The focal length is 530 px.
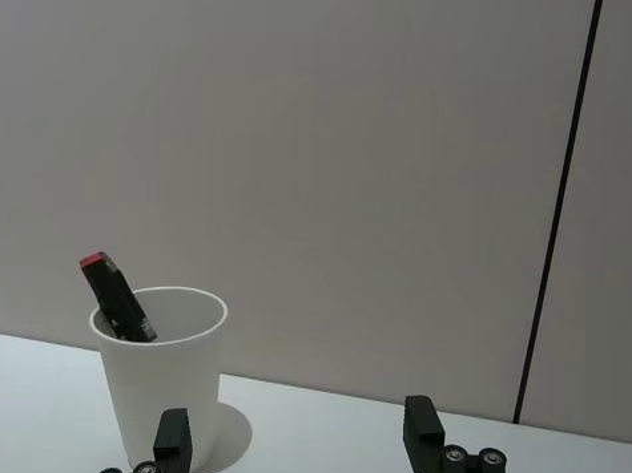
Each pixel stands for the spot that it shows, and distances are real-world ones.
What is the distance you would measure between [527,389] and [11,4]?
1.677 feet

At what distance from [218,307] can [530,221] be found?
0.720 feet

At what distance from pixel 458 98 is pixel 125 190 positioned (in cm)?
27.4

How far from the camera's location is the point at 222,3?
14.98 inches

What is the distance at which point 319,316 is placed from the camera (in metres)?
0.43

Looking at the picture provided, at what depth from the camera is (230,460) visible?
0.36m

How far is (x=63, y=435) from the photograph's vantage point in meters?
0.38

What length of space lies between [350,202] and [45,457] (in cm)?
29.0

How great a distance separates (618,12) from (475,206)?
0.452ft

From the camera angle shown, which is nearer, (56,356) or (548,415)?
(548,415)

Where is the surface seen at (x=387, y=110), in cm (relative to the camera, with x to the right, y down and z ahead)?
(4.9, -8.7, 37.1)

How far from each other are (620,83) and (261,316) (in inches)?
11.88

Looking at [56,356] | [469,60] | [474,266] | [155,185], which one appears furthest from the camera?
[56,356]

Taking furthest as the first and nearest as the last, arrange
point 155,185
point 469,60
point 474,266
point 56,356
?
point 56,356, point 155,185, point 474,266, point 469,60

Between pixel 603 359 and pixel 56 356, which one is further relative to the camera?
pixel 56 356

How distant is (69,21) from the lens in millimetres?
413

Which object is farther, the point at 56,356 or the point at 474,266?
the point at 56,356

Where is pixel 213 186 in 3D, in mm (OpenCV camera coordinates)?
(-83, -40, 420)

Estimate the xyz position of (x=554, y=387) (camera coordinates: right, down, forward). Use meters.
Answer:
(0.177, 0.113, 0.393)

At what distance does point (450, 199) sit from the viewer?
1.233ft

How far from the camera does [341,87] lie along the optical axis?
1.230ft

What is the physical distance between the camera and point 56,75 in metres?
0.43

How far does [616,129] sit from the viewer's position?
1.113ft
